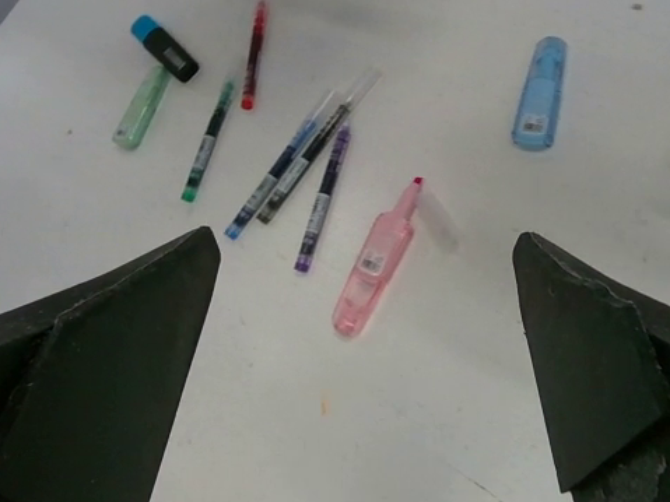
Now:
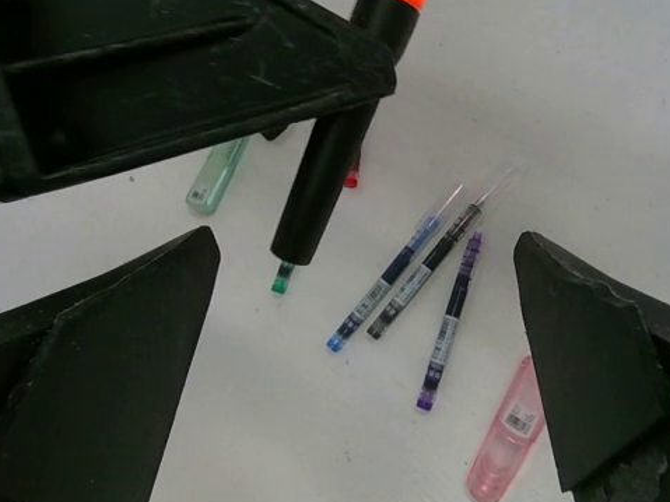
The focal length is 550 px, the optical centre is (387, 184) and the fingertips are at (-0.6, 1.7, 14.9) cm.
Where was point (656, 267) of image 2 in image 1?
[483, 132]
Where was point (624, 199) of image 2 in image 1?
[461, 82]
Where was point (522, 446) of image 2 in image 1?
[374, 284]
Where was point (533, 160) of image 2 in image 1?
[392, 61]
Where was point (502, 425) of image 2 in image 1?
[359, 270]
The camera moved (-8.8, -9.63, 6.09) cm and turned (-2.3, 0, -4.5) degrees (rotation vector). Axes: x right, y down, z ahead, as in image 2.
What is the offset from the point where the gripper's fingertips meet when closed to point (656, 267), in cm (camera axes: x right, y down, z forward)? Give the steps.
Match in image 1: (483, 132)
Lens distortion: small
Corrected for the turn = (483, 132) rotated by (2.3, 0, 4.5) degrees = (488, 117)
Disparity in x = 488 - 656 = -168 px
Pixels from centre = 488 - 387 = 101 px
Depth = (focal length * move right - pixels from centre * move ahead) / disparity = (550 * (-8.8) - 101 * 6.09) / (-168) = (-4840 - 615.09) / (-168) = -5455.09 / (-168) = 32.5 cm
Right of the camera = (x - centre x) * depth / focal length = (656 - 387) * 32.5 / 550 = 15.9 cm
Down from the camera = (y - centre y) * depth / focal length = (267 - 184) * 32.5 / 550 = 4.9 cm
Offset = (right, down, depth) - fingertips = (15.9, 4.9, 32.5) - (-0.6, 1.7, 14.9) = (16.5, 3.2, 17.6) cm
Would the fingertips close on that exact spot? no
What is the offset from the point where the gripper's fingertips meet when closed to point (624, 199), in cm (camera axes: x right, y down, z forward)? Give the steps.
Match in image 1: (461, 82)
Lens distortion: small
Corrected for the turn = (461, 82) rotated by (2.3, 0, 4.5) degrees = (470, 65)
Disparity in x = 470 - 624 = -154 px
Pixels from centre = 470 - 387 = 83 px
Depth = (focal length * move right - pixels from centre * move ahead) / disparity = (550 * (-8.8) - 83 * 6.09) / (-154) = (-4840 - 505.47) / (-154) = -5345.47 / (-154) = 34.7 cm
Right of the camera = (x - centre x) * depth / focal length = (624 - 387) * 34.7 / 550 = 15.0 cm
Down from the camera = (y - centre y) * depth / focal length = (199 - 184) * 34.7 / 550 = 0.9 cm
Offset = (right, down, depth) - fingertips = (15.0, 0.9, 34.7) - (-0.6, 1.7, 14.9) = (15.6, -0.8, 19.8) cm
Would the fingertips close on that exact spot? no
